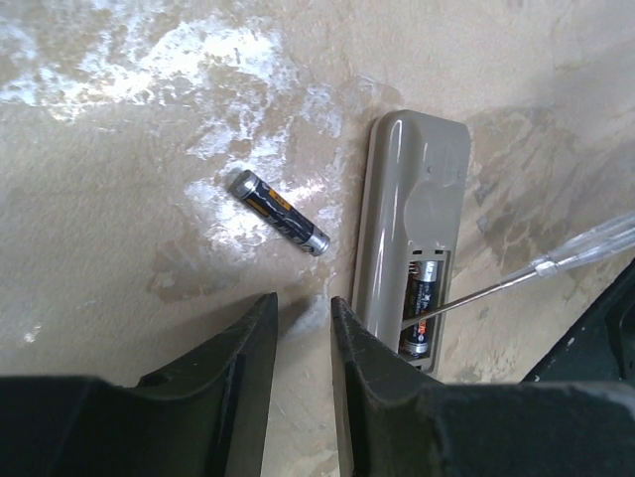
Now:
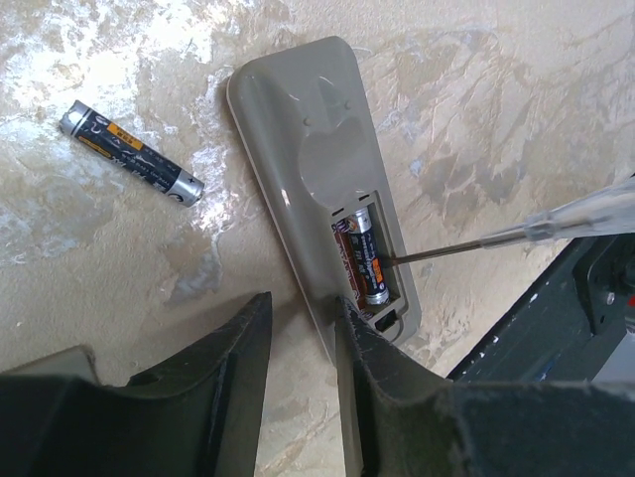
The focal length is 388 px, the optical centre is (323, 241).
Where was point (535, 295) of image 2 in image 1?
[572, 339]
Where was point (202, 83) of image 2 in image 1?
[332, 154]
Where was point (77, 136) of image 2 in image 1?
[246, 199]
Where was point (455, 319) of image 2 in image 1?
[504, 358]
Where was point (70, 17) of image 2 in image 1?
[247, 104]
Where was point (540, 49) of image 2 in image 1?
[587, 121]
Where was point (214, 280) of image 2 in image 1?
[321, 318]
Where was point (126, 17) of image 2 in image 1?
[285, 103]
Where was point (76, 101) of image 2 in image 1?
[249, 171]
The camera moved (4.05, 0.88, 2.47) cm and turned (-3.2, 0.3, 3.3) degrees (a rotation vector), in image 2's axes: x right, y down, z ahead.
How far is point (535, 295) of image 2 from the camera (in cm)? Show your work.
Match in image 1: (572, 339)
Lens distortion: small
Corrected for the turn = (572, 339) rotated by (3.2, -0.3, -3.3) degrees = (571, 302)
Parallax in x = 571 - 535 = 36 px
Pixels from centre = 571 - 323 = 248 px
Depth = (focal length * move right - pixels from centre * move ahead) / parallax = (388 * 4.05 - 248 * 2.47) / 36 = (1571.4 - 612.56) / 36 = 958.84 / 36 = 26.6 cm
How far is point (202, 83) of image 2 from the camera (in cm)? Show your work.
Match in image 1: (332, 154)
Lens distortion: small
Corrected for the turn = (332, 154) rotated by (3.2, -0.3, -3.3) degrees = (324, 131)
Parallax in x = 324 - 202 = 122 px
Pixels from centre = 324 - 323 = 1 px
Depth = (focal length * move right - pixels from centre * move ahead) / parallax = (388 * 4.05 - 1 * 2.47) / 122 = (1571.4 - 2.47) / 122 = 1568.93 / 122 = 12.9 cm
